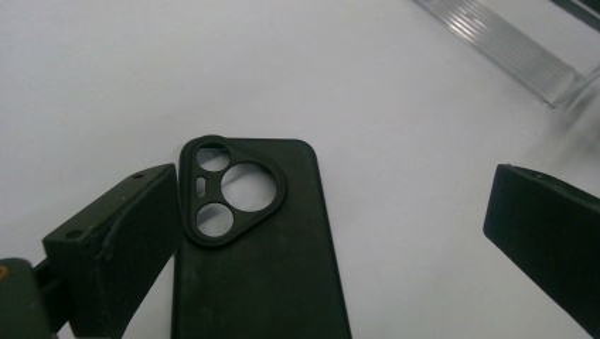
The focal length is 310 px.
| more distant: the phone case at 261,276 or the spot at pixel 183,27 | The spot at pixel 183,27. |
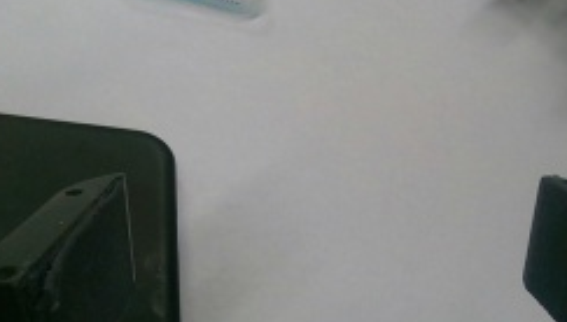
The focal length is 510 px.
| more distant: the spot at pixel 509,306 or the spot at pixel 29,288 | The spot at pixel 509,306. |
